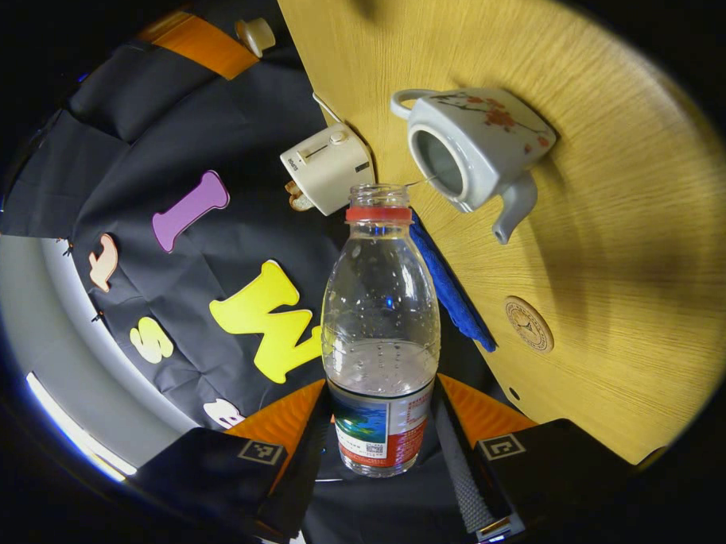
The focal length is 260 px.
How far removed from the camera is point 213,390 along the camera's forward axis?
749mm

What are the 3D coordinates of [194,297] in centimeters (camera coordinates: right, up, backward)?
(-55.8, -9.2, -70.1)

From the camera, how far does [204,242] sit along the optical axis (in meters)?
0.672

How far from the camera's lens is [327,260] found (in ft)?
2.157

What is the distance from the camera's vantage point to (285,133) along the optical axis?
641 mm

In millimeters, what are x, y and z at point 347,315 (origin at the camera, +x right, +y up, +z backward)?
(-7, -21, -107)

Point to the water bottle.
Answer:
(380,324)

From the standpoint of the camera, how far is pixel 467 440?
72 mm

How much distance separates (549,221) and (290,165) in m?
0.407

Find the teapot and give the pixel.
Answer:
(474,146)

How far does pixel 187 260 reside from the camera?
695 millimetres

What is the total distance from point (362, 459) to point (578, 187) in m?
0.233

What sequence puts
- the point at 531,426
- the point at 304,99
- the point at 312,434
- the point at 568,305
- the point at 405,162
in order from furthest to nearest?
the point at 304,99 > the point at 405,162 > the point at 568,305 > the point at 312,434 > the point at 531,426

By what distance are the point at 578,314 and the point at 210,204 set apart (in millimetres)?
885

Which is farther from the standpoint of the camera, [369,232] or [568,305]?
[568,305]

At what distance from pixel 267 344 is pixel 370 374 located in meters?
0.677

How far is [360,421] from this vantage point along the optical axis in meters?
0.105

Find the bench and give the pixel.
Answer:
[631,222]

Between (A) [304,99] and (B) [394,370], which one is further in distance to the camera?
(A) [304,99]

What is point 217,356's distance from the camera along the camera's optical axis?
0.718 meters
